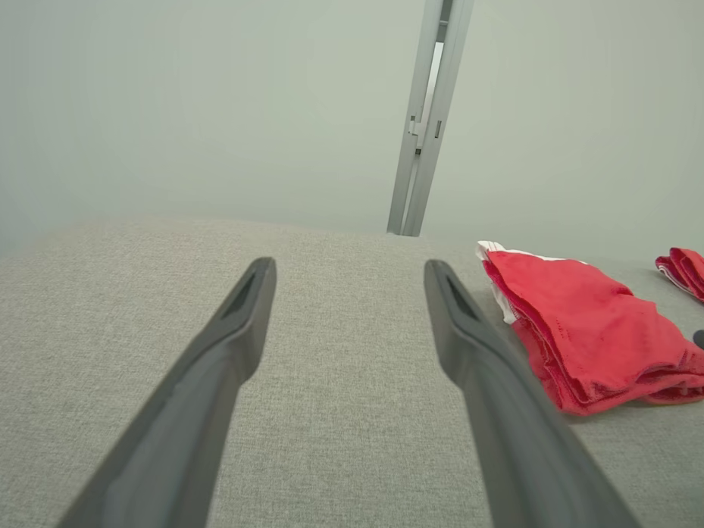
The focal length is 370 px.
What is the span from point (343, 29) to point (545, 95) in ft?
1.388

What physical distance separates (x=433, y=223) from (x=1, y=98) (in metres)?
0.963

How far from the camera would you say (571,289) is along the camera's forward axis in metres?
0.334

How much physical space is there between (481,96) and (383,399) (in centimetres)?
67.8

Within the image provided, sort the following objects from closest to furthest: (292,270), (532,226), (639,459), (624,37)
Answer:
(639,459), (292,270), (624,37), (532,226)

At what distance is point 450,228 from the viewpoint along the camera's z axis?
2.870ft

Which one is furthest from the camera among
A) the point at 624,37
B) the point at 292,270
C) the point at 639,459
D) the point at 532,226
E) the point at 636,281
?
the point at 532,226

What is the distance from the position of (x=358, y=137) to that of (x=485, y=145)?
27.0 centimetres

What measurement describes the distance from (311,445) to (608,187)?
0.903 metres

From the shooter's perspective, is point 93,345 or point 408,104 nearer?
point 93,345

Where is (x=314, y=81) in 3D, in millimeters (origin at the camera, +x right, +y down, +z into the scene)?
(-75, -364, 715)

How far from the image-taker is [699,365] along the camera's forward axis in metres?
0.288

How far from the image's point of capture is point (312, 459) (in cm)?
23.0

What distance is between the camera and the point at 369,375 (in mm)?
287

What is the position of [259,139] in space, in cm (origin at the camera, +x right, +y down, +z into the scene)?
(-19.5, -26.6, 76.5)

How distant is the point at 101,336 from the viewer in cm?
28.7

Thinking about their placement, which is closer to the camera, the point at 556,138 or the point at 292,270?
the point at 292,270

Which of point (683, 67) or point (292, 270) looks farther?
point (683, 67)

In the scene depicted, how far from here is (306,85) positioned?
718mm

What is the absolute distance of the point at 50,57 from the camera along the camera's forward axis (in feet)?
2.188

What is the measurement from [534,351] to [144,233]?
1.465 feet

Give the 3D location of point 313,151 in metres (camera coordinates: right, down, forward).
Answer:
(-0.083, -0.242, 0.782)

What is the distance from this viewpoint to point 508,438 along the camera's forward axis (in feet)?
0.216
